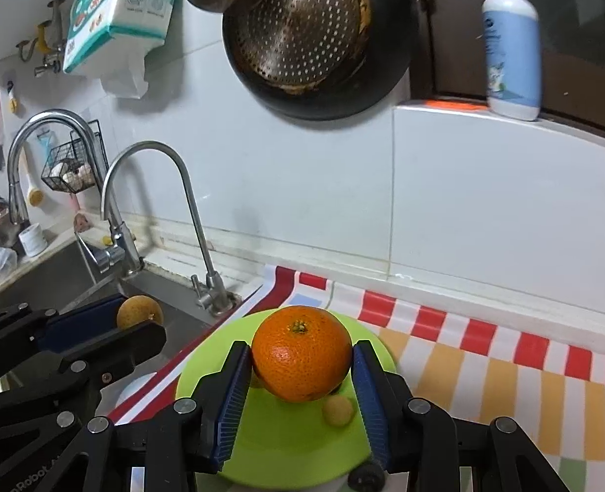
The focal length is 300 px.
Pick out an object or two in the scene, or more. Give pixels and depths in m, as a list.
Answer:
- orange (302, 352): 0.105 m
- green plate (297, 450): 0.214 m

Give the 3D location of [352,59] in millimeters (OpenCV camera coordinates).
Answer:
(44, -169, 233)

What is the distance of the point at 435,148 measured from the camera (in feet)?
0.895

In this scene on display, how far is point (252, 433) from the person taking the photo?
0.234m

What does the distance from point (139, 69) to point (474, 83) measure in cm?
45.3

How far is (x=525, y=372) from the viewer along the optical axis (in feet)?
0.818

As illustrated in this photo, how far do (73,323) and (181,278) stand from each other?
0.396 m

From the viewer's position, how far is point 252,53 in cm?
27.5

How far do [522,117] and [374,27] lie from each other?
0.540 ft

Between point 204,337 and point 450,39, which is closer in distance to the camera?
point 450,39

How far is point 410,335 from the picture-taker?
33.1 centimetres

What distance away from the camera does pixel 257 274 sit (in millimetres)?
469

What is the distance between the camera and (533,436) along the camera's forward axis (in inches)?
7.12

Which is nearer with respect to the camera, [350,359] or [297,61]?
[350,359]

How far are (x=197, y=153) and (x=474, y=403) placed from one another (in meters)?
0.499

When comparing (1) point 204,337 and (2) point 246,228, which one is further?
(2) point 246,228

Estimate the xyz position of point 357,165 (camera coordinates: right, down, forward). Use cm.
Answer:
(6.1, -9.1, 32.7)

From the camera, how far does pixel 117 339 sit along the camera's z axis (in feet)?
0.359
